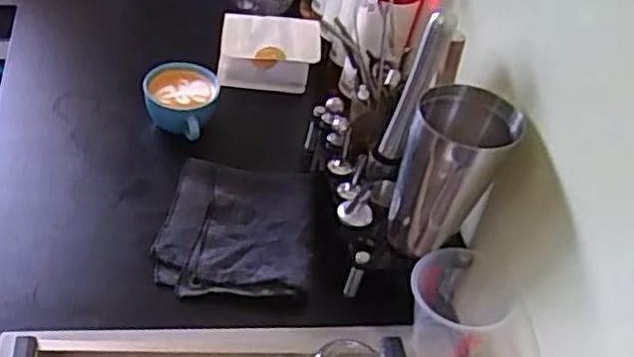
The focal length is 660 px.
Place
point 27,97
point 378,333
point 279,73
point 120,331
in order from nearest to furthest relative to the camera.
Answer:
point 120,331
point 378,333
point 27,97
point 279,73

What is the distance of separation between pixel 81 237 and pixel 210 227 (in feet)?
0.484

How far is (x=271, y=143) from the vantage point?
2.906 feet

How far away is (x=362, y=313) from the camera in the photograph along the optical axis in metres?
0.702

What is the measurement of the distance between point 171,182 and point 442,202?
31.6 centimetres

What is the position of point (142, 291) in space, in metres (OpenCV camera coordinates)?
(-0.184, 0.120, 0.669)

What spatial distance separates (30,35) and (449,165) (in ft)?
2.169

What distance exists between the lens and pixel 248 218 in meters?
0.749

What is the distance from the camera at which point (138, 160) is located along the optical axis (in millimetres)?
796

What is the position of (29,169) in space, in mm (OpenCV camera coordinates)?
(-350, -13, 752)

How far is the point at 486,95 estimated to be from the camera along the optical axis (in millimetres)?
621

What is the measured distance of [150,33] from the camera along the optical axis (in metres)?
1.156

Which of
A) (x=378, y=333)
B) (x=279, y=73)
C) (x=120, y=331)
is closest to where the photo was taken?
(x=120, y=331)

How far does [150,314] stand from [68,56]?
471 millimetres

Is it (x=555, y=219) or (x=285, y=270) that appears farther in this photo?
(x=285, y=270)

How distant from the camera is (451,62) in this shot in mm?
667

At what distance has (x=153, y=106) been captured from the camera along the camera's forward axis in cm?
79.6

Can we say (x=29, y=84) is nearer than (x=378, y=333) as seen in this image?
No

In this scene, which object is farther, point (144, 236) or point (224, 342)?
point (144, 236)

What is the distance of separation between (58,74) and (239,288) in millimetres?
438

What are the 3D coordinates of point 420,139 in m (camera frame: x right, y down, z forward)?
(0.086, -0.034, 0.612)

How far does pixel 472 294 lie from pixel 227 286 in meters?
0.246

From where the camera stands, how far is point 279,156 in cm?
87.7
